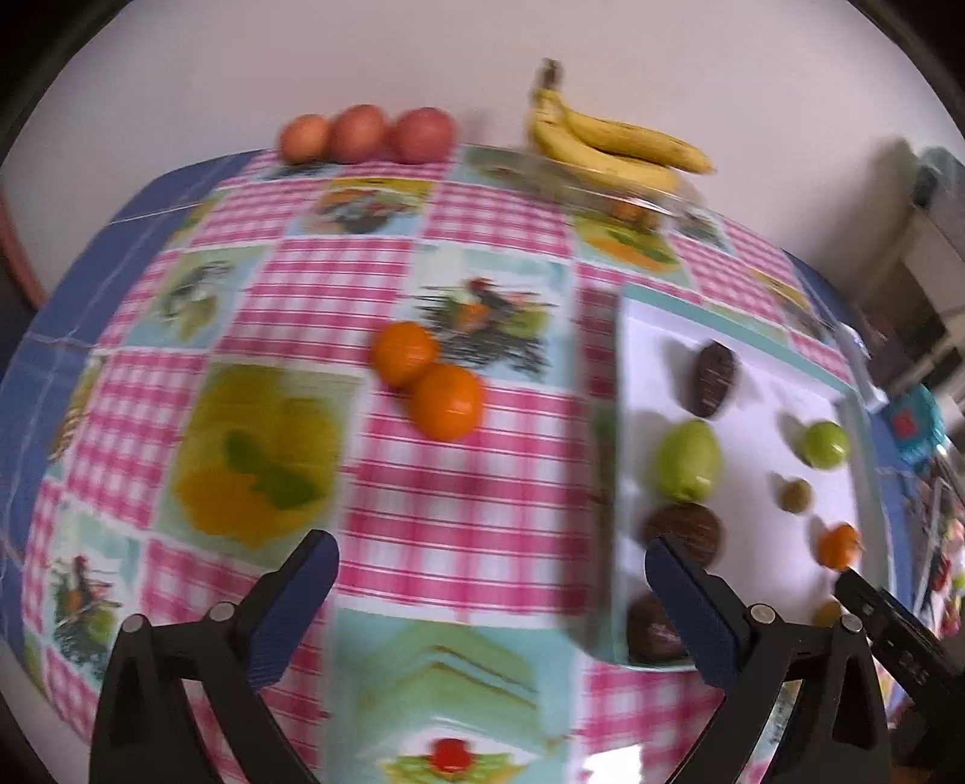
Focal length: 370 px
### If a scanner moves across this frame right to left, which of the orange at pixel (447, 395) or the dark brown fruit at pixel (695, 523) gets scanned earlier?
the dark brown fruit

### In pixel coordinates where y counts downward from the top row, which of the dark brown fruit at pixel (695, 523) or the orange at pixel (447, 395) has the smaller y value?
the orange

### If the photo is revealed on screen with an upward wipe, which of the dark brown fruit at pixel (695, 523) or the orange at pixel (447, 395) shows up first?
the dark brown fruit

